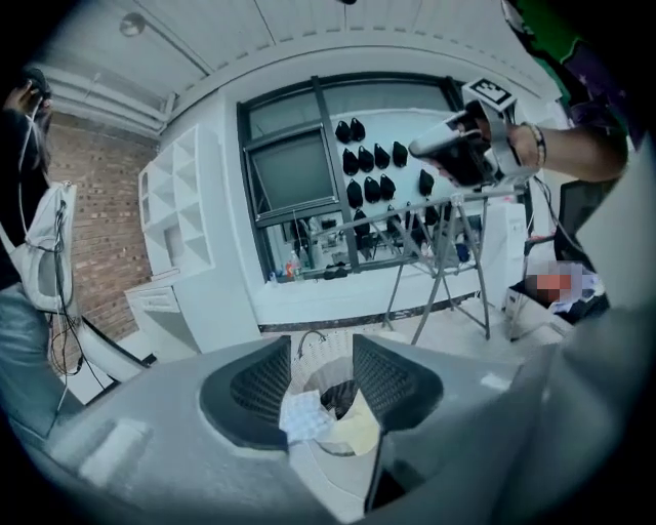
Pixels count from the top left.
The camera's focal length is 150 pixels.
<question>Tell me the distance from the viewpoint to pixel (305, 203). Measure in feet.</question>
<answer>4.6 feet</answer>
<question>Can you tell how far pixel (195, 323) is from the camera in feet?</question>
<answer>2.3 feet</answer>
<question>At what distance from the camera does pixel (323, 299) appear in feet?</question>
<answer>4.1 feet</answer>
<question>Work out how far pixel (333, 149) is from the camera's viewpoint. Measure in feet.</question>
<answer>4.1 feet</answer>
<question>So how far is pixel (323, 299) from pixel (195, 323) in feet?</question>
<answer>3.0 feet</answer>
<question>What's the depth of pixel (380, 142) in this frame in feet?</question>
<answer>4.2 feet</answer>
